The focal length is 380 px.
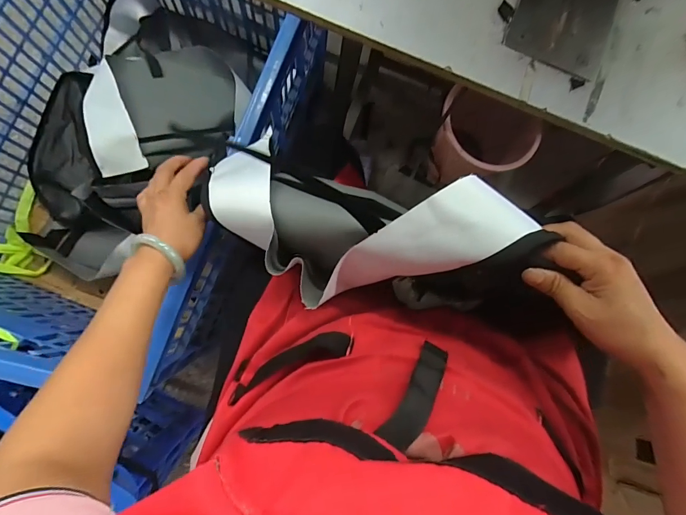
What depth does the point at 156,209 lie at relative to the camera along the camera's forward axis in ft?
1.438

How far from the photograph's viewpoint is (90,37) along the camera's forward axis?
0.960 m

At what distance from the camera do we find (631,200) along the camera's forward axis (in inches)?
30.45

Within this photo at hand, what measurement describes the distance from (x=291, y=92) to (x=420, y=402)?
67.0 centimetres

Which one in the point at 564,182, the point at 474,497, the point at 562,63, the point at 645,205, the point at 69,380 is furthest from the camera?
the point at 645,205

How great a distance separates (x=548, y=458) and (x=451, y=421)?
11.2 cm

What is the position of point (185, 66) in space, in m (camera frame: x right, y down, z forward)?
(-0.372, -0.450, 0.904)

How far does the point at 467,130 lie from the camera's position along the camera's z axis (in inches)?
38.73

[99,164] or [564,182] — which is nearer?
[564,182]

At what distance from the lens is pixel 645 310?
30.6 cm

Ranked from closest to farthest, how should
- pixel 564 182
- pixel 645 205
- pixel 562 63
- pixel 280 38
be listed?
pixel 562 63, pixel 280 38, pixel 564 182, pixel 645 205

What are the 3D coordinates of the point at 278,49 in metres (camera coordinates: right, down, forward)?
(-0.096, -0.309, 0.572)

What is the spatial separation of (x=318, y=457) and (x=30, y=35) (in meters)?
1.060

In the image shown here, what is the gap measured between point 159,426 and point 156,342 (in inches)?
16.46

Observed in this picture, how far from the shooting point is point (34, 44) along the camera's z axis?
32.62 inches

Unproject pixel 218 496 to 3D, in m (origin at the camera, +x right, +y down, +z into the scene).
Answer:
(-0.055, 0.106, 0.171)

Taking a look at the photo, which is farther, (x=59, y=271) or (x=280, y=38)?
(x=59, y=271)

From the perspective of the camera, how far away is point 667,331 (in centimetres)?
30.7

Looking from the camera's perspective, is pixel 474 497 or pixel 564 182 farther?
pixel 564 182

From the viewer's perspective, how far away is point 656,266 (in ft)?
2.067

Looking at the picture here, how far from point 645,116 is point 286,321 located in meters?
0.413

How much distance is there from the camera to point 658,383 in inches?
11.91

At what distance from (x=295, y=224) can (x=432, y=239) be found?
147mm
